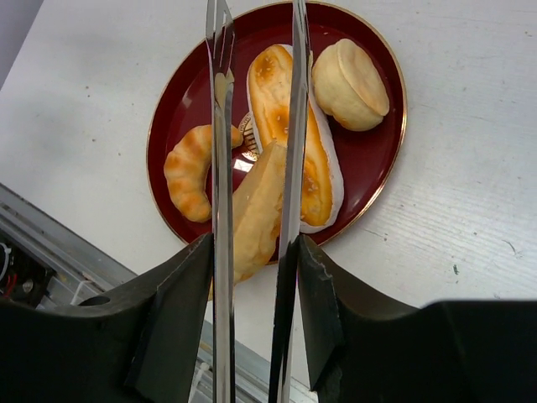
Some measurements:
Going by the image alone, is the fake bread bun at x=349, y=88 on the right or the left of the croissant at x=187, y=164? Answer: right
From this view, does the croissant appear wider than 2 cm? Write 1 for yes and 0 for no. Answer: 1
Which way does the fake bread bun have to go in the picture to reach the croissant? Up or down? Answer: down
